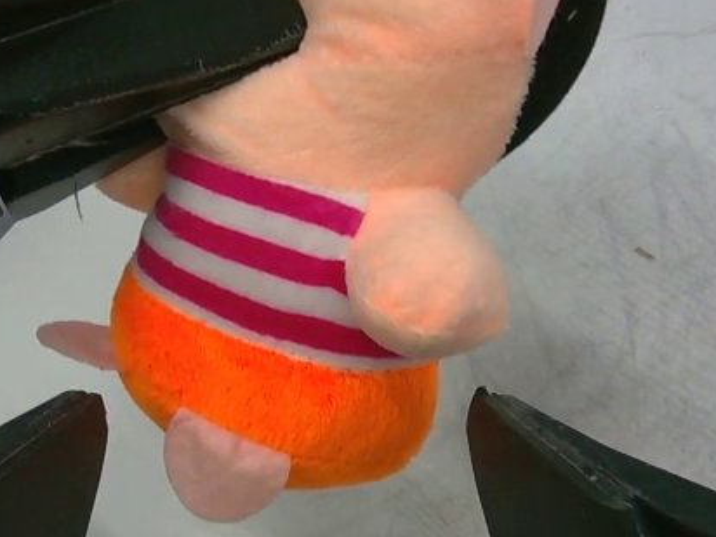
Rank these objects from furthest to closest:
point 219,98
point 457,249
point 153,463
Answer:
point 153,463, point 219,98, point 457,249

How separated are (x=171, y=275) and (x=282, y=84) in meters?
0.046

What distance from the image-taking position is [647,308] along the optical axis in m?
0.358

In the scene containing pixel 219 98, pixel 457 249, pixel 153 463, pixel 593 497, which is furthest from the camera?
pixel 153 463

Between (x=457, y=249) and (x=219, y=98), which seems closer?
(x=457, y=249)

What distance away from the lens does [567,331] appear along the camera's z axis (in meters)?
0.364

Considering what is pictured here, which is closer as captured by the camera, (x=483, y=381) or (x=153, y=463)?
(x=483, y=381)

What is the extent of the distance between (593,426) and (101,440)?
26.1 cm

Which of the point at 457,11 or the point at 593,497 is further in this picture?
the point at 457,11

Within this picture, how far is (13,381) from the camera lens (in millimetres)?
453

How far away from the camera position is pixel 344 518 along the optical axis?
349 mm

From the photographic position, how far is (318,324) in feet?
0.447

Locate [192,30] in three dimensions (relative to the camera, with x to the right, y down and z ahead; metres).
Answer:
(-0.034, -0.048, 0.139)

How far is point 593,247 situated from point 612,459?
29.6 centimetres

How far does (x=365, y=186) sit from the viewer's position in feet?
0.452

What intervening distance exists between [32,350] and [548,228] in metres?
0.351

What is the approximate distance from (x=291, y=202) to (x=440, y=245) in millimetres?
33

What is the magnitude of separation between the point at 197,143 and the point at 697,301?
11.46 inches

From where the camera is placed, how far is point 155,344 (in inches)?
5.75

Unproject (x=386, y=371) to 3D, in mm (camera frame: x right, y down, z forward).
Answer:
(6, 22, 144)

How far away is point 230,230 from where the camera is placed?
0.139 meters

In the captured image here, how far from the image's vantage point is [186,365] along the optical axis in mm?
143

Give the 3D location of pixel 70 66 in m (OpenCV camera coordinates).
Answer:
(-0.055, -0.039, 0.128)
